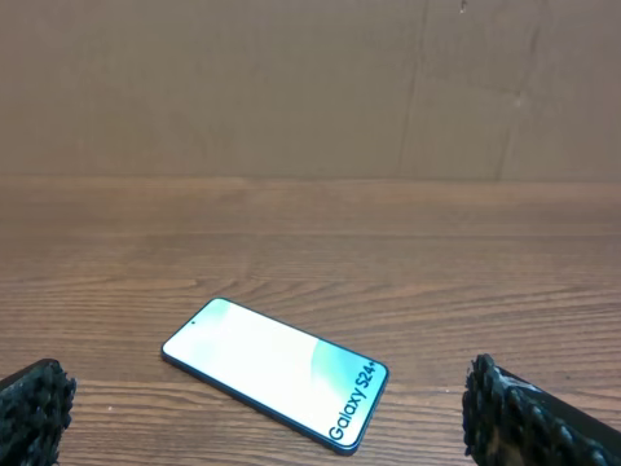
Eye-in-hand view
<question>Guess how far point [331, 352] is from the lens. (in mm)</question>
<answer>316 millimetres</answer>
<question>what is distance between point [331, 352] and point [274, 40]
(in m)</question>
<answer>0.402 metres</answer>
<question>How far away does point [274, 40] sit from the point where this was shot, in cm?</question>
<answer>53.2 centimetres</answer>
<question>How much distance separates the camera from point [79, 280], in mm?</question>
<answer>389 millimetres</answer>
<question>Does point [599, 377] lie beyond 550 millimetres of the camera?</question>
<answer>Nope</answer>
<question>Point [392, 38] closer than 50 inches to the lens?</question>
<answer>Yep</answer>
